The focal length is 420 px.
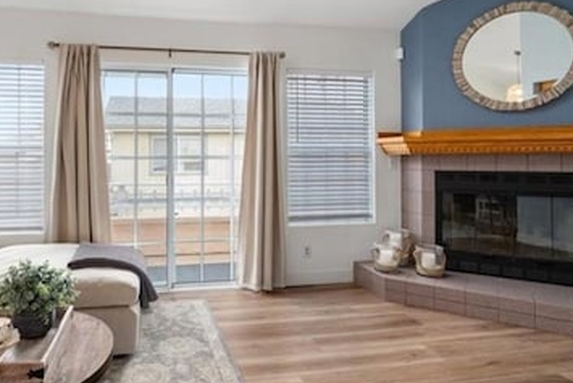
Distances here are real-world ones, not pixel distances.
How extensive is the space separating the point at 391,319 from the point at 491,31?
7.95ft

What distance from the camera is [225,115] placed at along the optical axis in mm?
3758

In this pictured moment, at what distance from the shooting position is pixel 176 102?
3571 mm

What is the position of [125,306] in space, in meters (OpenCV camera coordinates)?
(-0.97, 0.68, 2.39)

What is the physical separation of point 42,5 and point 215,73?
156cm

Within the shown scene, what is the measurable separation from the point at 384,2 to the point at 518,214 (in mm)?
2065

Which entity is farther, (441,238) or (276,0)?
(441,238)

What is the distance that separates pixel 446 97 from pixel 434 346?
2.08 m

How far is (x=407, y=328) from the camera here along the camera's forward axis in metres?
3.18

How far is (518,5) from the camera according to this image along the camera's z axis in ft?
11.5

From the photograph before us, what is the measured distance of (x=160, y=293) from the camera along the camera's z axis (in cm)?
354

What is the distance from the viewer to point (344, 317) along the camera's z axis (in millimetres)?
3311

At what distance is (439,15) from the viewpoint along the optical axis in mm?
3864

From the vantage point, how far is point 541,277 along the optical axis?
372 centimetres

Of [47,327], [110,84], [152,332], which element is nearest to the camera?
[47,327]

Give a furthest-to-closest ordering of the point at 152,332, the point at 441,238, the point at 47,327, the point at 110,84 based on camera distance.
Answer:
the point at 441,238 → the point at 110,84 → the point at 152,332 → the point at 47,327

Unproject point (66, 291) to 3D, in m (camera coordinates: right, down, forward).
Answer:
(-0.92, 0.42, 1.64)

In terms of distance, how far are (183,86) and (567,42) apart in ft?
9.62

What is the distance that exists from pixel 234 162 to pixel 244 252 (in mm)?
822

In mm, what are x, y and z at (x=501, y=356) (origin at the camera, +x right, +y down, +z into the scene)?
(1209, 952, 2843)

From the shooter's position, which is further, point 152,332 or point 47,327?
point 152,332

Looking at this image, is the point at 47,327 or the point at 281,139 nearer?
the point at 47,327

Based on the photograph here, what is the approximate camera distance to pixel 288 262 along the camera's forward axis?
13.1ft
